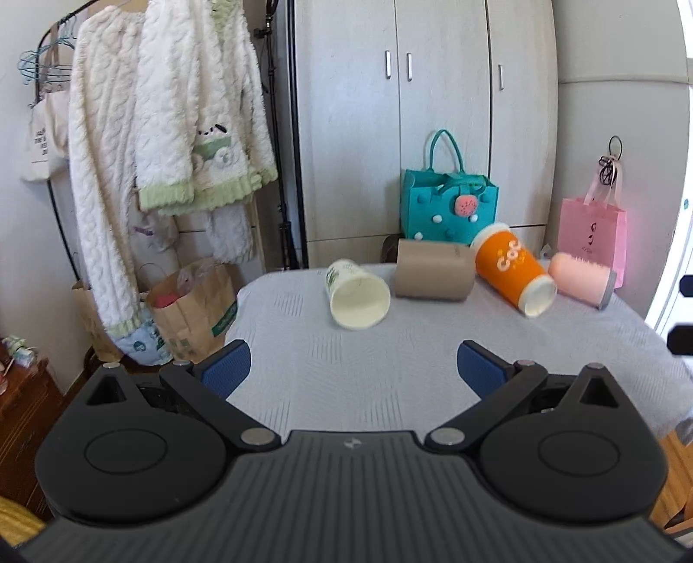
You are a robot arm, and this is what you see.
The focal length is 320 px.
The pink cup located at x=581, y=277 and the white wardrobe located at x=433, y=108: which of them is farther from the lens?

the white wardrobe

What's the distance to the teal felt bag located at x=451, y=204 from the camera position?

0.929 m

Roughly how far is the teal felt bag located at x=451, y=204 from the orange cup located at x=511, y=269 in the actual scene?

0.573 m

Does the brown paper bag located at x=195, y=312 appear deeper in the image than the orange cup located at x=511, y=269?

yes

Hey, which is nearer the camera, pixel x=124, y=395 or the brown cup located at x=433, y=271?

pixel x=124, y=395

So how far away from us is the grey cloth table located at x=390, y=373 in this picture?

0.316 m

